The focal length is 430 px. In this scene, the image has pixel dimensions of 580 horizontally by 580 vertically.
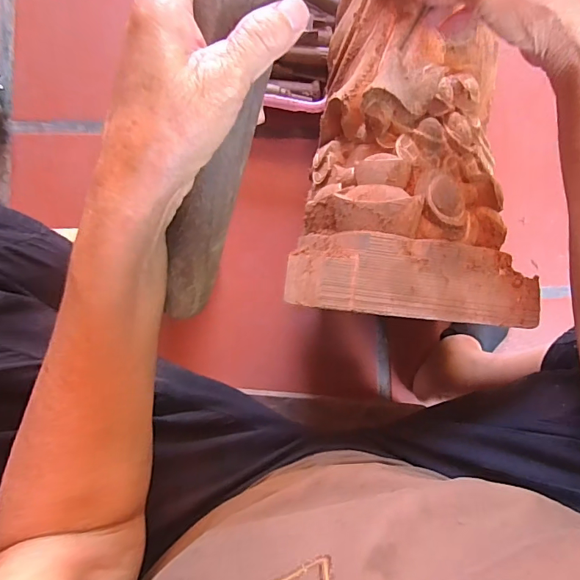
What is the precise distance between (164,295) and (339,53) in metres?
0.33

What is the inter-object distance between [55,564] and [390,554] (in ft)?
0.56

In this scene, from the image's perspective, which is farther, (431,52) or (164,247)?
(431,52)

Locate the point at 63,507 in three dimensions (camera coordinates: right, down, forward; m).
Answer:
(-0.117, 0.114, 0.264)

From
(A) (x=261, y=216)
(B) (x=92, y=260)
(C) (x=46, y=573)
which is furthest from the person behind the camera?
(A) (x=261, y=216)

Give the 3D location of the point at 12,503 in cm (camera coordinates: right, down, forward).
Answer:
(-14.2, 11.0, 26.5)

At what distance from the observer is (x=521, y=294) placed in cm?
33.6

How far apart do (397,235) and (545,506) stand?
21.7 centimetres

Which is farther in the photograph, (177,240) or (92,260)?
(177,240)

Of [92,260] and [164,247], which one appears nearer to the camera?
[92,260]

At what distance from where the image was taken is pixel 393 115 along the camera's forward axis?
37.8 cm

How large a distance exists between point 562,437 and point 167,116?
1.157 ft

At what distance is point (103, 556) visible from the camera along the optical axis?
27.2cm

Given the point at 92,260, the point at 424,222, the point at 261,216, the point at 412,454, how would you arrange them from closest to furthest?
the point at 92,260 < the point at 424,222 < the point at 412,454 < the point at 261,216

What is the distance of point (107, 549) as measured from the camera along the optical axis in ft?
0.91

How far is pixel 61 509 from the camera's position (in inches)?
10.40

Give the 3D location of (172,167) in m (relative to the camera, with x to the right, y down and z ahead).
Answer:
(-0.052, -0.059, 0.207)

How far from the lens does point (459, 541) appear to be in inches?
10.08

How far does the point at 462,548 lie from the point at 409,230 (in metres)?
0.22

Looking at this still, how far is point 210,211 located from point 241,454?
0.734 ft

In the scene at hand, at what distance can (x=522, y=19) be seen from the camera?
248 millimetres

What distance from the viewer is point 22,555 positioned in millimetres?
255

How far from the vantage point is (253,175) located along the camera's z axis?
2.092ft
